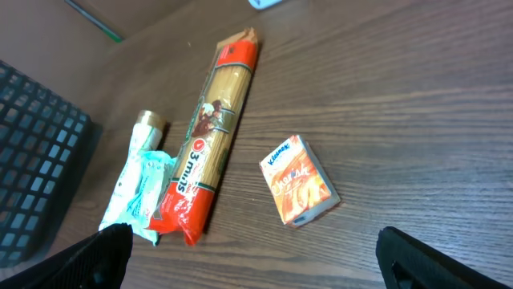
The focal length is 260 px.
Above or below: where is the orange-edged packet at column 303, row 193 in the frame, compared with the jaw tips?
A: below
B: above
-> B
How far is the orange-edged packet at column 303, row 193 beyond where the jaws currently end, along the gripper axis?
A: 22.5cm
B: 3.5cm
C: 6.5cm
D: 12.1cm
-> D
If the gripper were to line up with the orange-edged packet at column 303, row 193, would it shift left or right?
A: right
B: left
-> A
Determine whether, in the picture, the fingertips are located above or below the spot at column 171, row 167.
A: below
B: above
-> A
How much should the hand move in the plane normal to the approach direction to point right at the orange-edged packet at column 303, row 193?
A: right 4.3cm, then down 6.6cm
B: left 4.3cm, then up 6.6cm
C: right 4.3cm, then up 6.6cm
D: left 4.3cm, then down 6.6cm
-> A
